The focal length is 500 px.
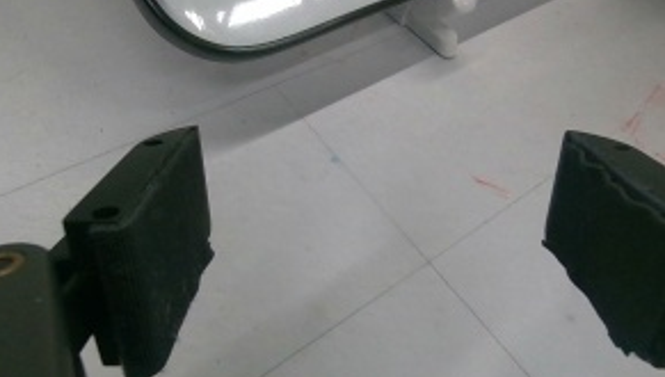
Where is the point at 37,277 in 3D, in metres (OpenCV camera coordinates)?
(-0.041, 0.012, 0.069)

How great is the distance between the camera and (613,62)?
234 mm

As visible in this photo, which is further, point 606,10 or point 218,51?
point 606,10

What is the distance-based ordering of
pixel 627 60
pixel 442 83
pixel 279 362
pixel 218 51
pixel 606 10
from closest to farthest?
pixel 279 362, pixel 218 51, pixel 442 83, pixel 627 60, pixel 606 10

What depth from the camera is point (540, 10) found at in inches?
9.87

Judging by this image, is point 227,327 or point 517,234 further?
point 517,234

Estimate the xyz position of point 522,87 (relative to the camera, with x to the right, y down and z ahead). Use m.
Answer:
(0.083, -0.044, 0.215)

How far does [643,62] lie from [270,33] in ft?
0.610

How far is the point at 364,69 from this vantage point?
21.0 cm

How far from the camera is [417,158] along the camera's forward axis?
184mm

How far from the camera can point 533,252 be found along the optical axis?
166mm

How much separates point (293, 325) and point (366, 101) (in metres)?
0.097

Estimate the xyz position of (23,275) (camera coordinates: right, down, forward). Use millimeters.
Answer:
(-43, 12, 70)

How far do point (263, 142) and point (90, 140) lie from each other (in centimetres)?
5.9

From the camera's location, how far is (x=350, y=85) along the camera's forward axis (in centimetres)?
20.3

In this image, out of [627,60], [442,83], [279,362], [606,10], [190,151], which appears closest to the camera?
[190,151]

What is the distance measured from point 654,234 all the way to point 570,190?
23 mm

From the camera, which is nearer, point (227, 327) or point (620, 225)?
point (620, 225)

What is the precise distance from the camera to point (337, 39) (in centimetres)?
21.9

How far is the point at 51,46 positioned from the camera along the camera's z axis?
0.198 meters

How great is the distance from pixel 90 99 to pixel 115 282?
0.435ft

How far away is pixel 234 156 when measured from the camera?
0.576 ft
